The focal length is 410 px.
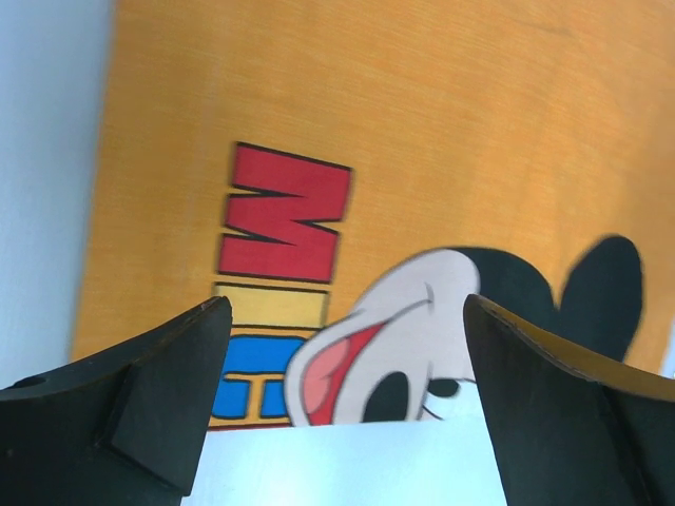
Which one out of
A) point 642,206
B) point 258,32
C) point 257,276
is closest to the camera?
point 258,32

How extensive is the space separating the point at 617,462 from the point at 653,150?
402mm

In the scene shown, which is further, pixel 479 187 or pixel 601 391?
pixel 479 187

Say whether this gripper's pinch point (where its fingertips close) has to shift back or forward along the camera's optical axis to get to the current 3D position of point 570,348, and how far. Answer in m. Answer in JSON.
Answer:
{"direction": "back", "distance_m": 0.055}

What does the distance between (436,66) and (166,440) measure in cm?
25.2

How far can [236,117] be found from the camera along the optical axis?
0.220 metres

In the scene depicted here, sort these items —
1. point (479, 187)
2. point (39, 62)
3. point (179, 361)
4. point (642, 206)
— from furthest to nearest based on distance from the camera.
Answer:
point (642, 206) > point (479, 187) > point (39, 62) > point (179, 361)

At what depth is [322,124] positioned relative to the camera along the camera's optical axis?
0.240 meters

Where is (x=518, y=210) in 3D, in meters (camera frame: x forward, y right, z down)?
(0.315, 0.135, -0.033)

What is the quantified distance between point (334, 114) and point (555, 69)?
17.7 cm

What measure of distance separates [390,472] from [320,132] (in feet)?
0.886

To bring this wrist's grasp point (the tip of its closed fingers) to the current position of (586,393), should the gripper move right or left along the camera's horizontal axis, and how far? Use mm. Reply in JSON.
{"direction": "right", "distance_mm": 42}

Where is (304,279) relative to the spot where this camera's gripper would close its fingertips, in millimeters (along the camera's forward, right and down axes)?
(110, -25, -3)

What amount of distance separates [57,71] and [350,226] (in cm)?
16.9

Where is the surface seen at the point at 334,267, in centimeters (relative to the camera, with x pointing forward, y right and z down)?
(26.6, -0.5, 0.9)

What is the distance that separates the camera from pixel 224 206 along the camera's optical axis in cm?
22.8

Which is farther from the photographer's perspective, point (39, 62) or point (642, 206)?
point (642, 206)

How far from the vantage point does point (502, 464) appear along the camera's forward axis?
0.370ft

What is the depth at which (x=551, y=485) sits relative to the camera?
8.6 cm

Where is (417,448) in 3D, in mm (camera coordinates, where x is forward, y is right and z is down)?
(337, 61, 161)

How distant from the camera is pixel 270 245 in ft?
0.804

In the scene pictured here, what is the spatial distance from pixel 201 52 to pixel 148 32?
25mm

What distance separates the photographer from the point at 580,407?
0.243ft

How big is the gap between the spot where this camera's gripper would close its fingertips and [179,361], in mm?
62

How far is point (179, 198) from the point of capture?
21.8 centimetres

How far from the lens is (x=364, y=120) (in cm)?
25.0

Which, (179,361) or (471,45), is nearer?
(179,361)
